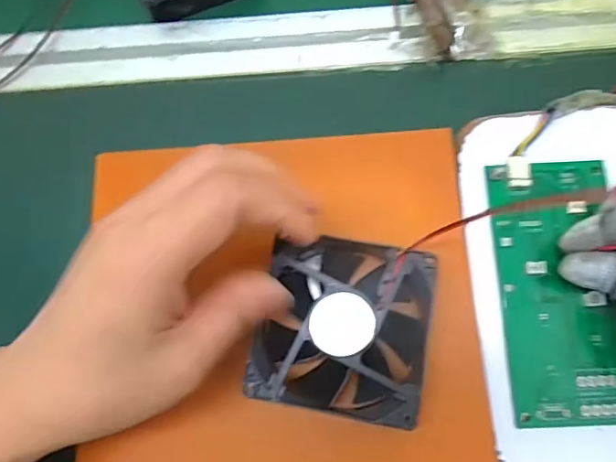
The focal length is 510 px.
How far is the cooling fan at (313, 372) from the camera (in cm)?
24.5
